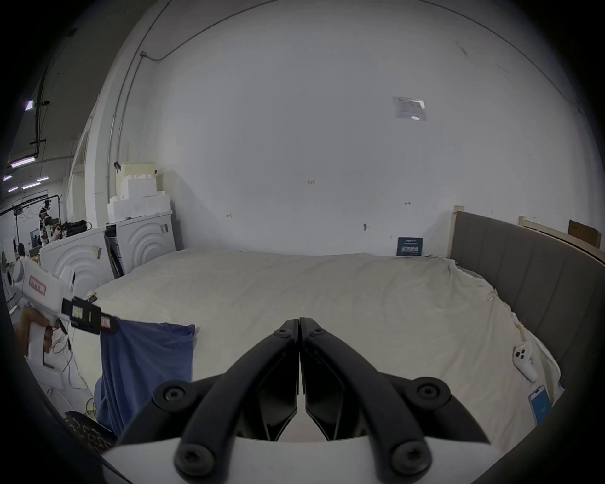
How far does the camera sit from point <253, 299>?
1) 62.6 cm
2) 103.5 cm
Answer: 1)
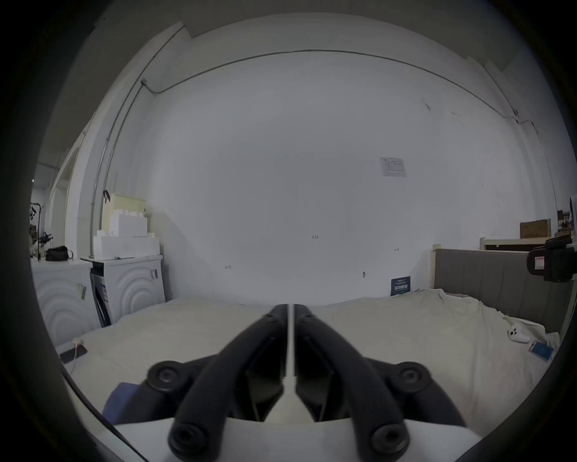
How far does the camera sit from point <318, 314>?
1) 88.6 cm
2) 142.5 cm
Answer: 1)
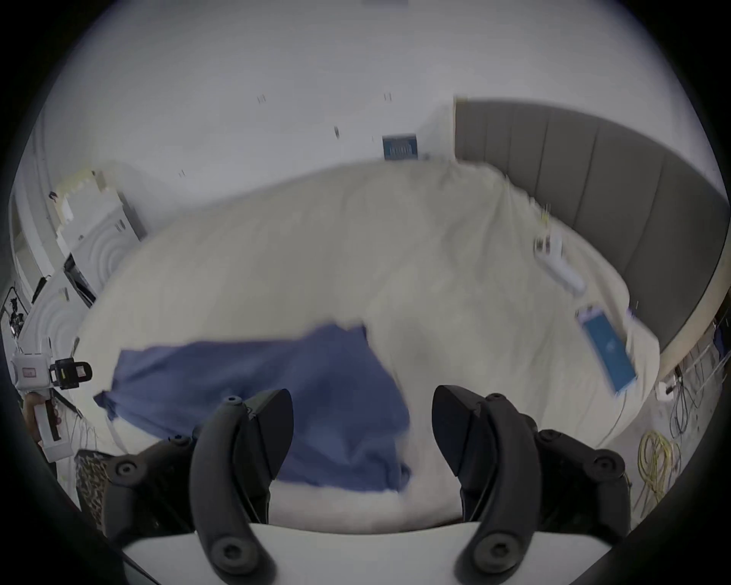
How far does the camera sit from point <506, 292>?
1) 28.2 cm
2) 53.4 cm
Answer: 1)
